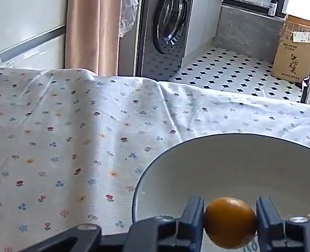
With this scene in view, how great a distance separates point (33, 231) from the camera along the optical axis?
0.837 ft

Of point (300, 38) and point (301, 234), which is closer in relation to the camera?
point (301, 234)

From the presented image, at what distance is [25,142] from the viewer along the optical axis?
347 mm

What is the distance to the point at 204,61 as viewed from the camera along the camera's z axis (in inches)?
99.17

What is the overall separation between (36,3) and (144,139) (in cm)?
82.8

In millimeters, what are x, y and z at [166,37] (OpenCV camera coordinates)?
(55, -492, 1902)

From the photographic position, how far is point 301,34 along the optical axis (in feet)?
7.227

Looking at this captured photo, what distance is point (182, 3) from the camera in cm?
192.2

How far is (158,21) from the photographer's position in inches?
67.86

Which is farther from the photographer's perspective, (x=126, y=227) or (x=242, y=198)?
(x=242, y=198)

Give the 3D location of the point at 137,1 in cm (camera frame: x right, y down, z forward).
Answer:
(-9.3, -53.8, 145.3)

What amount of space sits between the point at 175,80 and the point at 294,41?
0.894 m

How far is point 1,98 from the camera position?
16.43 inches

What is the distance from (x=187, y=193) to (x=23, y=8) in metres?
0.893

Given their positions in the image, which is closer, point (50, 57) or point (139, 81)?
point (139, 81)

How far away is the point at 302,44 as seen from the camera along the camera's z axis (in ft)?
7.222

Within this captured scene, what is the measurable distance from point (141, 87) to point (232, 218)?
364mm
